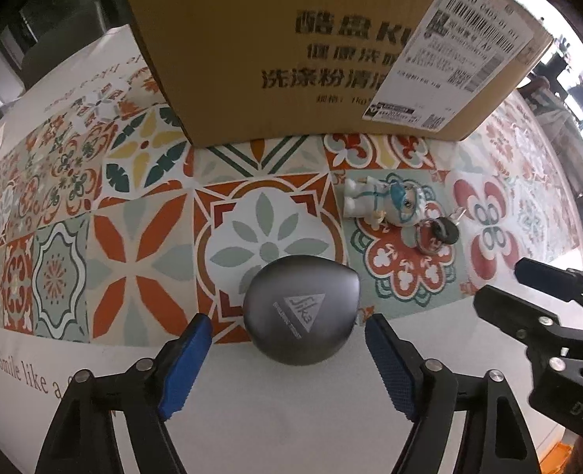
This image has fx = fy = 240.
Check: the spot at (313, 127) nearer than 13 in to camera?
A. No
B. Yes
B
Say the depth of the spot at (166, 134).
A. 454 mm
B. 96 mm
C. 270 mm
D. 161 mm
D
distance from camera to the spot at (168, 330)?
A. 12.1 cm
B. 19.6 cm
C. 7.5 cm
A
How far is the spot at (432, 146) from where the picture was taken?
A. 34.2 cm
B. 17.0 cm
B
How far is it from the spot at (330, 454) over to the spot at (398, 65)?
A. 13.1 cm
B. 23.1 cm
B
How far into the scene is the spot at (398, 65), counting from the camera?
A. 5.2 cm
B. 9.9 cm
B
